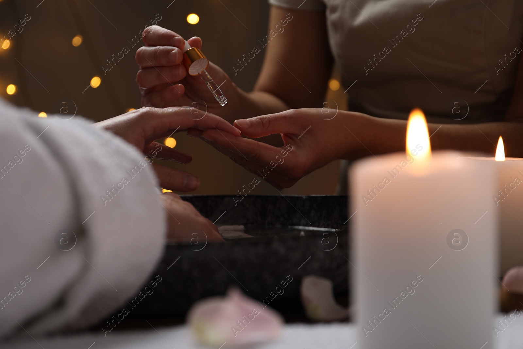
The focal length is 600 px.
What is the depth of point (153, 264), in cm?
60.0
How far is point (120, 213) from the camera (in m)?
0.586
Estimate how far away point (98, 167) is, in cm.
59.5
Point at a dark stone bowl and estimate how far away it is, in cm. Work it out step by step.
Position in the image: (255, 253)
Edges: (132, 309), (345, 225)
Size in the image = √((345 - 132)² + (309 - 225)²) = 229 px
Physical size ≈ 24.0 cm
Depth = focal length · physical size / size in the image = 600 · 24.0 / 229 = 62.9 cm
